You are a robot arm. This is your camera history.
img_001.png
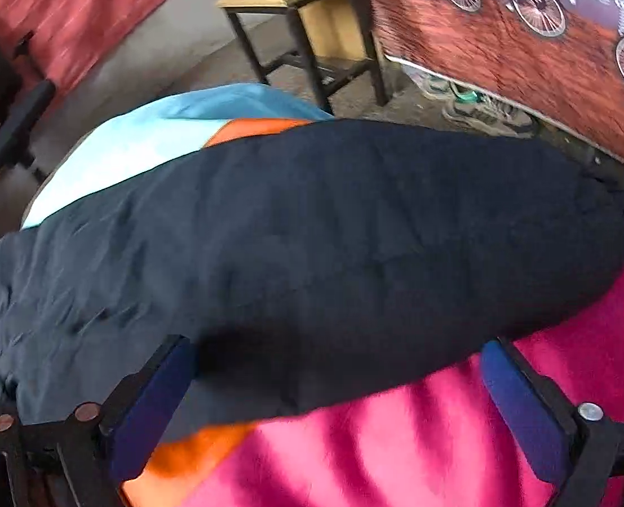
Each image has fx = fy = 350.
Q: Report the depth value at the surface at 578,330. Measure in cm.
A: 12.0 centimetres
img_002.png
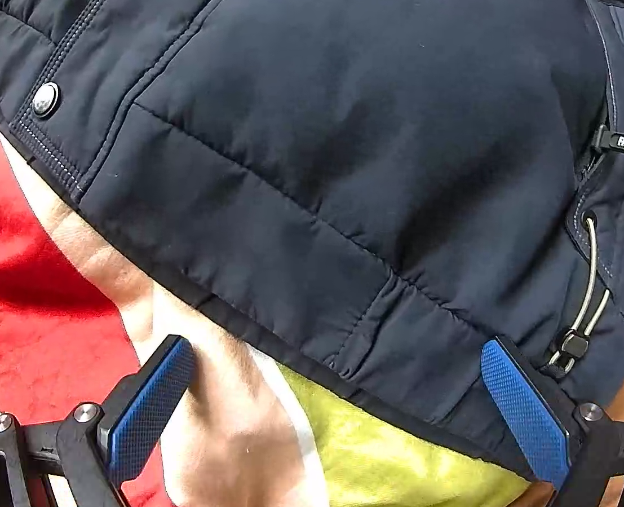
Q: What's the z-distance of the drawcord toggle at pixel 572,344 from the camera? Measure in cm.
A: 10.6 centimetres
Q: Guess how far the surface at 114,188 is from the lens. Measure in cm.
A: 9.9 centimetres
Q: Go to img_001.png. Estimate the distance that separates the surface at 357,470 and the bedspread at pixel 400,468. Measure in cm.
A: 1.7 centimetres
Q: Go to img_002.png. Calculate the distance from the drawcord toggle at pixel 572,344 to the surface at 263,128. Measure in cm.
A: 14.0 centimetres
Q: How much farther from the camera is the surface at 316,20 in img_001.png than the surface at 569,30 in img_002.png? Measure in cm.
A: 84.6 centimetres
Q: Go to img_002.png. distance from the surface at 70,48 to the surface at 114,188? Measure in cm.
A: 7.3 centimetres
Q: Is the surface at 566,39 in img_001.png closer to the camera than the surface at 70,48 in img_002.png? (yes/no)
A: no
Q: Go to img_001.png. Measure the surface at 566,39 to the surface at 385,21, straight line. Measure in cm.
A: 47.1 centimetres
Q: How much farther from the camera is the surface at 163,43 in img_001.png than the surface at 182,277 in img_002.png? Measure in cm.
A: 124.8 centimetres
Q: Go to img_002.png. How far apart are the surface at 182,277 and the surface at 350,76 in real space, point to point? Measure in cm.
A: 8.5 centimetres
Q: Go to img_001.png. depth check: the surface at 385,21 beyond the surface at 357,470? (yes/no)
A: yes
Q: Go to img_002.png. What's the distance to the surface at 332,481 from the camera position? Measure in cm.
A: 14.1 centimetres
